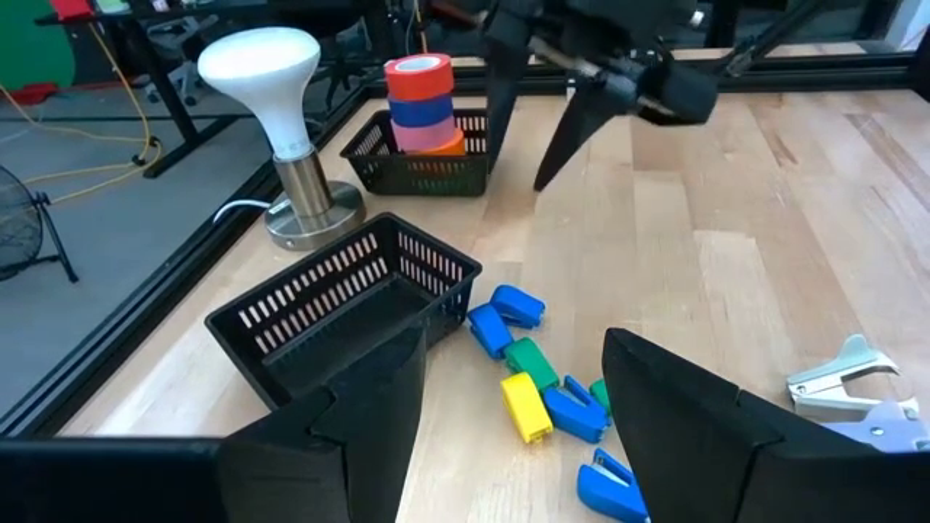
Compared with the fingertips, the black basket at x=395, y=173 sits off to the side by 8.7 centimeters to the left.
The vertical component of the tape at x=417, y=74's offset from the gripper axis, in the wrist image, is 7.5 centimeters up.
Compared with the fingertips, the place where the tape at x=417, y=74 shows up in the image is higher.
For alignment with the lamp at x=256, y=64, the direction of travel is left.
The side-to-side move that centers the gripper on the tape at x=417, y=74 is 5.8 centimeters to the left.
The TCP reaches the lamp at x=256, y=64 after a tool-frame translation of 17.5 centimeters to the left, 8.0 centimeters up and 29.4 centimeters forward.
